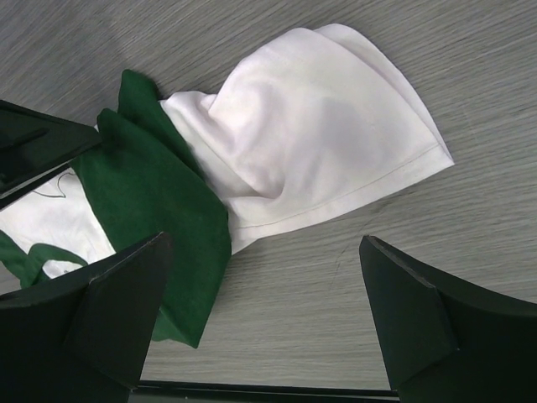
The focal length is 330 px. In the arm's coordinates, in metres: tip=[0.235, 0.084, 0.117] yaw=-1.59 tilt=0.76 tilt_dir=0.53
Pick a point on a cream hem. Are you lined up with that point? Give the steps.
Cream hem: pixel (318, 127)
Going straight down, the gripper lands at: (321, 200)
Error right in the picture ≈ -0.008 m
Error up in the picture ≈ 0.049 m
Picture right, in the arm's axes = (cos(yaw), sin(yaw)) = (cos(-1.59), sin(-1.59)) = (-0.019, -1.000)
Picture up, in the arm's axes = (-sin(yaw), cos(yaw)) = (1.000, -0.019)
Move = error right × picture right + error up × picture up = -0.008 × (-0.019, -1.000) + 0.049 × (1.000, -0.019) = (0.049, 0.007) m
Goal = tip + move = (0.235, 0.084) + (0.049, 0.007) = (0.284, 0.091) m
Length of the move = √(0.049² + 0.007²) = 0.049 m
Lined up (within 0.02 m)? 0.049 ≥ 0.02, so no
